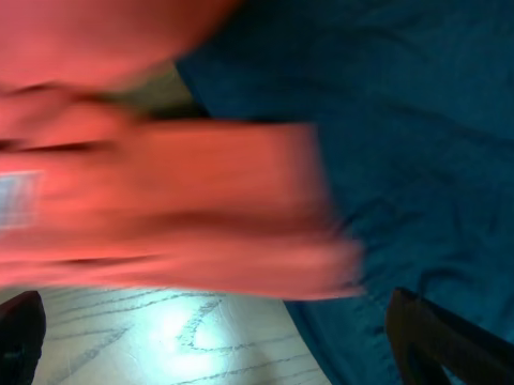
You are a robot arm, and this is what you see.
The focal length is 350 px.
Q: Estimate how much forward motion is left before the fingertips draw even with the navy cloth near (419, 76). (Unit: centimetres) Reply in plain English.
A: That'd be 19.3 centimetres.
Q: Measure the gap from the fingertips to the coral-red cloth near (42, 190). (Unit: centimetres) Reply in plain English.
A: Looks like 22.2 centimetres.
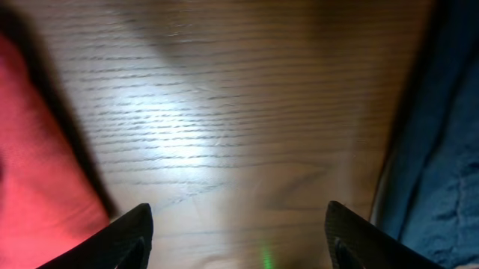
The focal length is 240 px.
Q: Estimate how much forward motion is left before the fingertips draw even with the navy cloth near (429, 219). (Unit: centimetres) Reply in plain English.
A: That'd be 9.6 centimetres.
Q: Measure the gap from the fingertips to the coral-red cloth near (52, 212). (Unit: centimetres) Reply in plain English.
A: Looks like 14.4 centimetres.
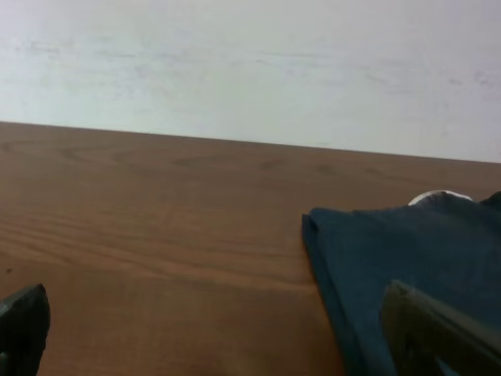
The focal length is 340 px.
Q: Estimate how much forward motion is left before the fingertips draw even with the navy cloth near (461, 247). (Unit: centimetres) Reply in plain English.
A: That'd be 18.7 centimetres.
